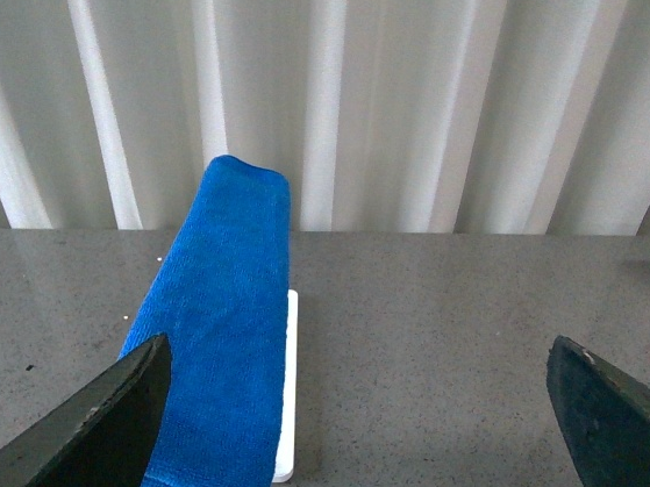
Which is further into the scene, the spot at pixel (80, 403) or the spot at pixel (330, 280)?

The spot at pixel (330, 280)

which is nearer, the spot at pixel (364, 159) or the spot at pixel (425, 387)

The spot at pixel (425, 387)

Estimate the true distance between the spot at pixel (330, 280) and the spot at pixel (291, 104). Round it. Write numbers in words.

Twenty-five centimetres

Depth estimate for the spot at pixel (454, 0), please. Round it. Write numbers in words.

Fifty-seven centimetres

